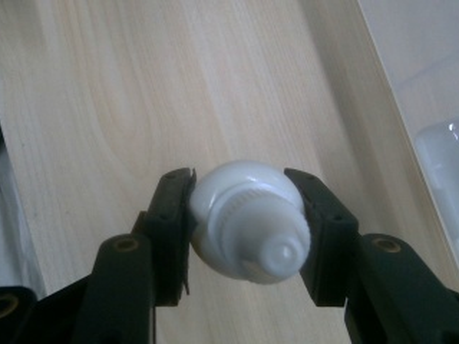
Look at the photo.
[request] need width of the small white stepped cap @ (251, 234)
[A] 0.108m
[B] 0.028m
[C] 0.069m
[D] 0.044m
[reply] [B]
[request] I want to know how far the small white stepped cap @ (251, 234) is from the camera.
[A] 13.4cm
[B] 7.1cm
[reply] [B]
